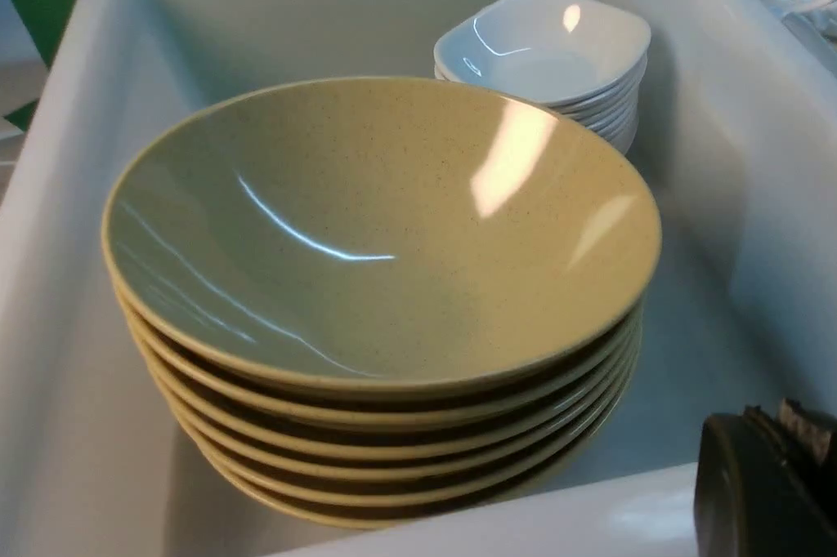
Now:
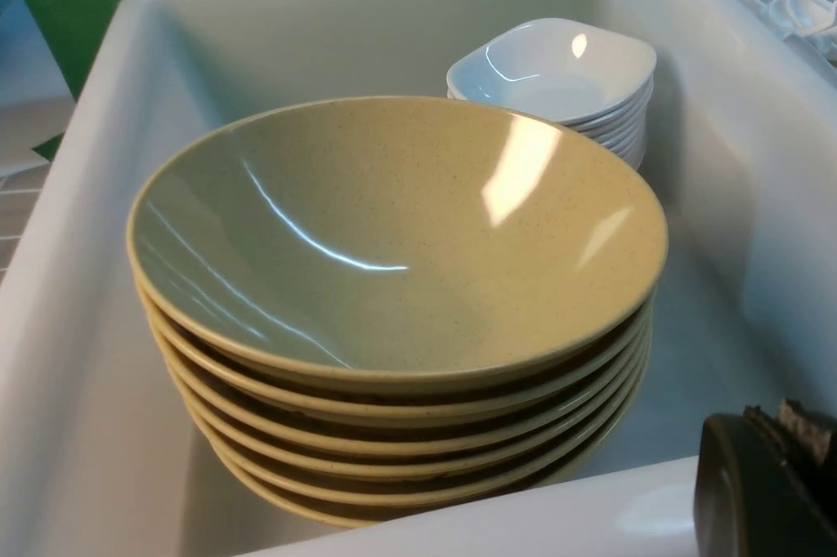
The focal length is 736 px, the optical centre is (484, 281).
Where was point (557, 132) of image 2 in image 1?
[551, 119]
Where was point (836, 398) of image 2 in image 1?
[826, 390]
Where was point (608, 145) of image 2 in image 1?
[600, 127]
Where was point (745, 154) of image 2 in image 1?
[740, 138]
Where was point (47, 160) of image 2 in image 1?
[21, 131]
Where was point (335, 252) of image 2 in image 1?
[317, 242]
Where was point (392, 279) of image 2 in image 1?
[378, 268]
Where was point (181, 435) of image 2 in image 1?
[163, 428]
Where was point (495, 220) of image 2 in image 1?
[485, 208]
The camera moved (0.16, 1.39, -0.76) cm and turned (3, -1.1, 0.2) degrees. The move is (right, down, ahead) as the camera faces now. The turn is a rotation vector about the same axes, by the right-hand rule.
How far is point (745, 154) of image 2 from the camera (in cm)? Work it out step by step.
Match in image 1: (740, 138)
Lens distortion: small
Corrected for the turn = (740, 138) rotated by (-3, 1.1, -0.2) degrees = (753, 176)
Parallax in y = 176 − 154 = 22 px
Pixels from centre = 176 − 281 = -105 px
Depth = (focal length × move down − pixels from centre × move ahead) ÷ parallax = (736 × 1.39 − (-105) × (-0.76)) ÷ 22 = (1023.04 − 79.8) ÷ 22 = 943.24 ÷ 22 = 42.9 cm
